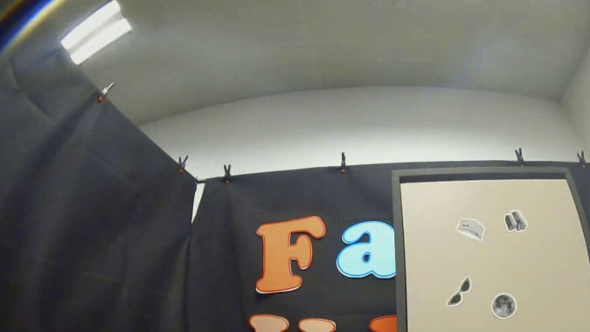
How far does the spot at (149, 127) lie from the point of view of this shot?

2.651 m

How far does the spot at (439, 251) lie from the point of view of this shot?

0.391 m

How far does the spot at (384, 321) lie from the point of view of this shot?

0.651 m

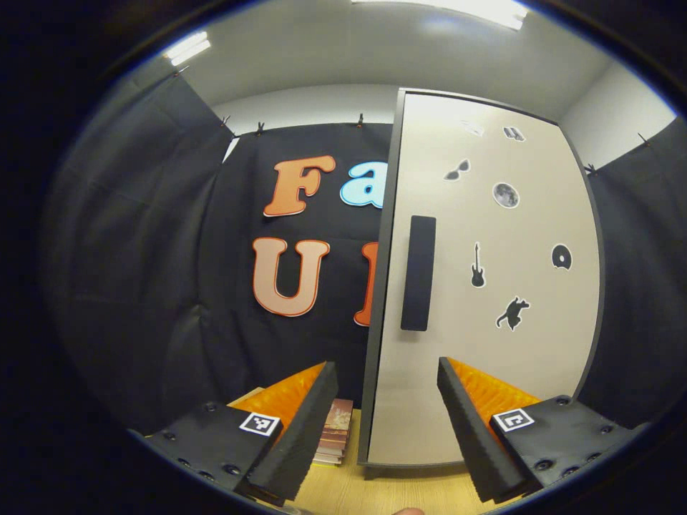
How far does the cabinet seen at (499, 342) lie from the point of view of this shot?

0.245 m

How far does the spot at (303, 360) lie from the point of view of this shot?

0.712 m

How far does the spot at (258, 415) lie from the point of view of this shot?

0.074 m

